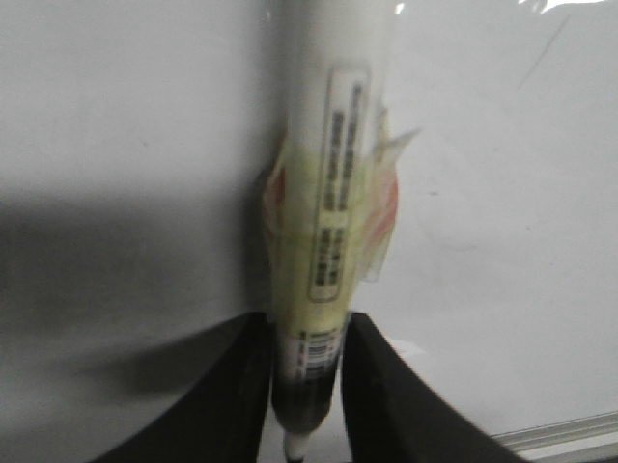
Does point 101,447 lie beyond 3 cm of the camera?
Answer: yep
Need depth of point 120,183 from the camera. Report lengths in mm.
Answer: 99 mm
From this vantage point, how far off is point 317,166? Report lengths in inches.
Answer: 2.9 in
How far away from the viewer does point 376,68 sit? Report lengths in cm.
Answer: 8.1 cm
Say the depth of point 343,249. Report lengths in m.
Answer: 0.081 m
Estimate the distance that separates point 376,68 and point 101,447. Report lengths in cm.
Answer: 7.0 cm
